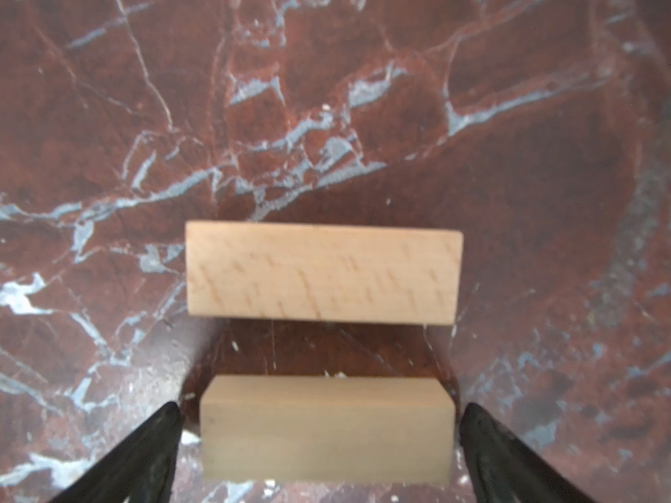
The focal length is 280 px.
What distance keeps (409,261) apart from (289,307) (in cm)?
3.5

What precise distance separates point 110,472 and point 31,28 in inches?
4.62

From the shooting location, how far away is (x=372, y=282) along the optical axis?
0.260 feet

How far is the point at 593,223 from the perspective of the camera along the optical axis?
3.80 inches

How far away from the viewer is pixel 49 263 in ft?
0.285

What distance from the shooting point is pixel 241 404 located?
0.266ft

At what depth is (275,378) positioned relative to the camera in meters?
0.094

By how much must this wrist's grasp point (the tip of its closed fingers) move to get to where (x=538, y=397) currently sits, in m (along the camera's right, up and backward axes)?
(0.077, 0.004, -0.009)

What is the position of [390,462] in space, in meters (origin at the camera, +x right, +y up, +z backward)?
(0.016, -0.059, -0.086)

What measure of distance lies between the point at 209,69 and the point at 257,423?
99 mm

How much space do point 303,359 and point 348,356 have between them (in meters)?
0.015

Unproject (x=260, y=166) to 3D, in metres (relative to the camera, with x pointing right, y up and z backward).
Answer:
(-0.024, 0.025, -0.088)

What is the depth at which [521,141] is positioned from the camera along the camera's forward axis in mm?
92

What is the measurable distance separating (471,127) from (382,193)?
0.033 m

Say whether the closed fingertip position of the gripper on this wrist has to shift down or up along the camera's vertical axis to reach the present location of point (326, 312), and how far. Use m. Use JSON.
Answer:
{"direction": "up", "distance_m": 0.035}

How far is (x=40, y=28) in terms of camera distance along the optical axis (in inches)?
3.10

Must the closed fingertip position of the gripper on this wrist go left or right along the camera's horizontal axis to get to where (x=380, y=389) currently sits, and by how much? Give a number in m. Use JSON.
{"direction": "right", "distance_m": 0.021}

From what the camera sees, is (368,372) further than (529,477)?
Yes

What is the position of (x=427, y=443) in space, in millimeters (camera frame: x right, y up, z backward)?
(27, -54, -86)

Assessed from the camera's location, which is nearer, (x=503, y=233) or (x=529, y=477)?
(x=529, y=477)

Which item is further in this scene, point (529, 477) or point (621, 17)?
point (621, 17)

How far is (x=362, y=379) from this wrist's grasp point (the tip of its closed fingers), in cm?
1.9

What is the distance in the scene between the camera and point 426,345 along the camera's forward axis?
3.87 inches

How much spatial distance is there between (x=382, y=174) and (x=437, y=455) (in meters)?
0.081

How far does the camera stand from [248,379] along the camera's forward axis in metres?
0.093
